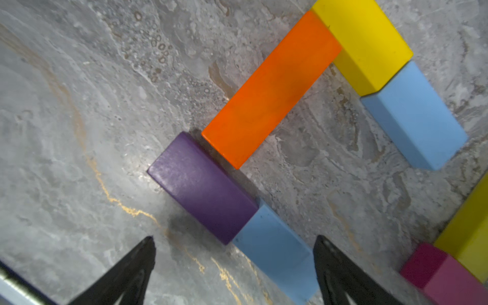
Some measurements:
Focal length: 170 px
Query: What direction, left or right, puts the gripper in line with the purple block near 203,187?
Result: The answer is left.
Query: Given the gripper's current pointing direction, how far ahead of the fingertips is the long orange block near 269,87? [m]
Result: Around 0.039 m to go.
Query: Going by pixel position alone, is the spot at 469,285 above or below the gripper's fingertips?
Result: In the image, the spot at 469,285 is below the gripper's fingertips.
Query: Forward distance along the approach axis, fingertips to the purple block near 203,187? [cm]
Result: About 1.4 cm, forward only.
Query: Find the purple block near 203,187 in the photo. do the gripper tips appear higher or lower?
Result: In the photo, the gripper tips appear lower than the purple block near 203,187.
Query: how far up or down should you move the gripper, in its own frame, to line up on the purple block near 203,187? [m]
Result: You'd move 0.027 m up.
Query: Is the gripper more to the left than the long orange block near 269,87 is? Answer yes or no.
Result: Yes
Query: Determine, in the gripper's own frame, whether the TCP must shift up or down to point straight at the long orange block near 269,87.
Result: It's up.
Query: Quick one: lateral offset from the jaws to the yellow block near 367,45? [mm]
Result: 75 mm to the right, more or less.
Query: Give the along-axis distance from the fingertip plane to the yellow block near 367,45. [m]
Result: The yellow block near 367,45 is 0.052 m ahead.
